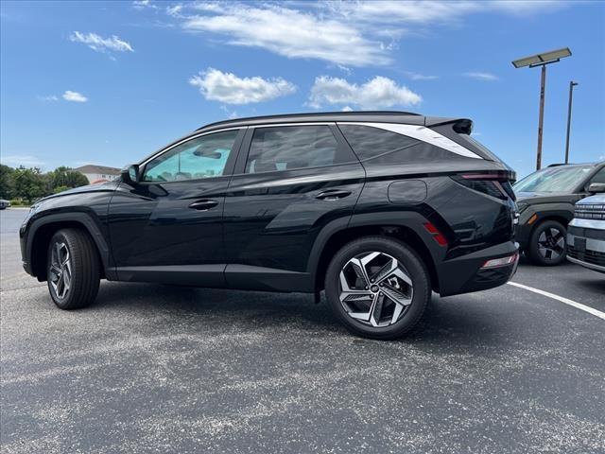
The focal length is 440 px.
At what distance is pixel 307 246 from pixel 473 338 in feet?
5.01

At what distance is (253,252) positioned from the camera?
3.61 m

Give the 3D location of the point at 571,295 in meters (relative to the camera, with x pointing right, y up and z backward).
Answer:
(3.06, -0.78, -4.98)

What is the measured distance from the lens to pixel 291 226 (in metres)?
3.48

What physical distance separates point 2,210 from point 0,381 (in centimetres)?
5699

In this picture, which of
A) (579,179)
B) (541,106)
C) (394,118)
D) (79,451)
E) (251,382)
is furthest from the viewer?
(541,106)

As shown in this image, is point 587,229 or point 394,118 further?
point 587,229

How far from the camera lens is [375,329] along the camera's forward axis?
336 centimetres

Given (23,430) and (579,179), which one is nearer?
(23,430)

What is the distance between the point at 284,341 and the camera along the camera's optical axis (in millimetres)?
3432

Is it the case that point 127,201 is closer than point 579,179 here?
Yes

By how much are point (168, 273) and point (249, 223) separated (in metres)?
0.92

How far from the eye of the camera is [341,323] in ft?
11.8

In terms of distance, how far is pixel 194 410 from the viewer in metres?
2.44

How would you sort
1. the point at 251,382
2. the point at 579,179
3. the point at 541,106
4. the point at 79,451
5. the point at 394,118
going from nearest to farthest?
the point at 79,451, the point at 251,382, the point at 394,118, the point at 579,179, the point at 541,106

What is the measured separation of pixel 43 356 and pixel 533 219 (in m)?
6.68

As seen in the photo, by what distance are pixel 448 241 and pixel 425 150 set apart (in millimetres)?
705

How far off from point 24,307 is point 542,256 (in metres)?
7.12

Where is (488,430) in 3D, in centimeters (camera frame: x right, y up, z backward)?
(94, -103, -221)

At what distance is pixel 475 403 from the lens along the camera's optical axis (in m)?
2.47

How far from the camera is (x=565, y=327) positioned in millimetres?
3783

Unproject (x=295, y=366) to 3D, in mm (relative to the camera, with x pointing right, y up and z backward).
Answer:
(-48, -947, -2975)

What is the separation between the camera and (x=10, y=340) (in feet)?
11.9
